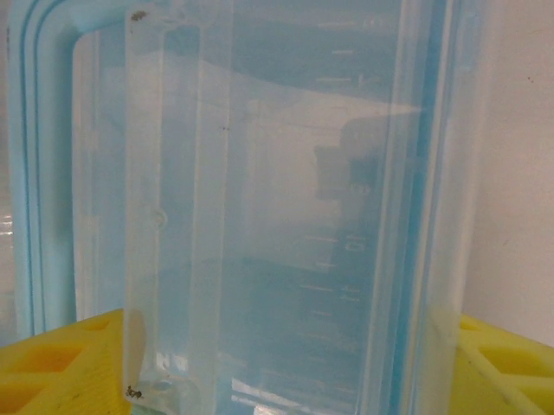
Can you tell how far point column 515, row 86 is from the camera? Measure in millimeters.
160 millimeters
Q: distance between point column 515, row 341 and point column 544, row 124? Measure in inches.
5.1 inches
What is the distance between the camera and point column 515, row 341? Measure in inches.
2.9 inches
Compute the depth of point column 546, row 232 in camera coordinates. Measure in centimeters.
16.1 centimeters
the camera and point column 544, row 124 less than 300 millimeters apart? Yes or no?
Yes
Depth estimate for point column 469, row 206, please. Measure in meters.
0.170 meters
